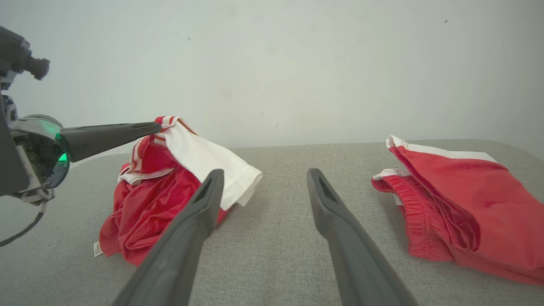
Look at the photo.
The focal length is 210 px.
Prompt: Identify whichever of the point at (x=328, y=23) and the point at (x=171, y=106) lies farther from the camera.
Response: The point at (x=171, y=106)

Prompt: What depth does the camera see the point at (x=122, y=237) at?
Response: 21.8 cm

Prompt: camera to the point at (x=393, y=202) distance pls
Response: 25.6 cm

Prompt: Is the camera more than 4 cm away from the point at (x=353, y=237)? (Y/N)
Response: Y

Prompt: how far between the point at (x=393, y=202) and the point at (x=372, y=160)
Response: 10.6 cm

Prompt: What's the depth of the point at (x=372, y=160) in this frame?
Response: 34.9 cm

